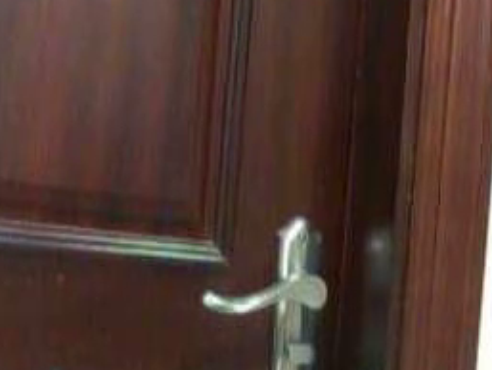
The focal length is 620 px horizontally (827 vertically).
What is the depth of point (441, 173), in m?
0.506
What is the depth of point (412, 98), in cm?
52.1
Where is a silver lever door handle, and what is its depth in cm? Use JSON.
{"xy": [307, 288], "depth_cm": 55.4}
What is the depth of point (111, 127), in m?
0.575
